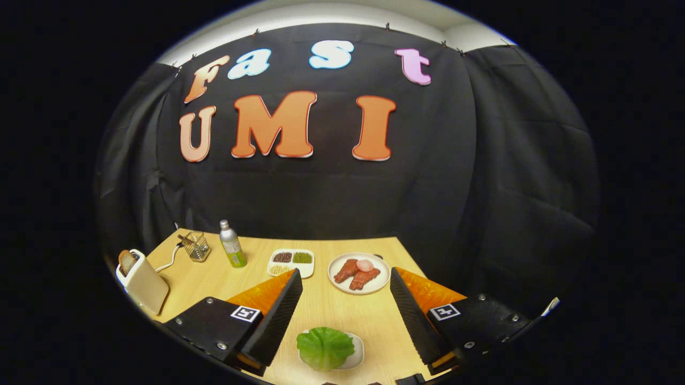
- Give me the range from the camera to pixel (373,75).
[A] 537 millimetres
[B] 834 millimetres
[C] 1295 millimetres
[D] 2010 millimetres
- [A] 537 millimetres
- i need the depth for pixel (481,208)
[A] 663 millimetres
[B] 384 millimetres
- [A] 663 millimetres
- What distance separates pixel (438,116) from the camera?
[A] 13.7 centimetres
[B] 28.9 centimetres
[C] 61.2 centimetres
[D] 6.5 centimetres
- [C] 61.2 centimetres
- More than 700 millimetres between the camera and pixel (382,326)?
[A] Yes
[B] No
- [B] No
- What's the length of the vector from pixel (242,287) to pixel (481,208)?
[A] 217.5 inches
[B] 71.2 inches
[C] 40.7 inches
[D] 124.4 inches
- [C] 40.7 inches
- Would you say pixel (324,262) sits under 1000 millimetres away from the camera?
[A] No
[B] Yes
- [B] Yes
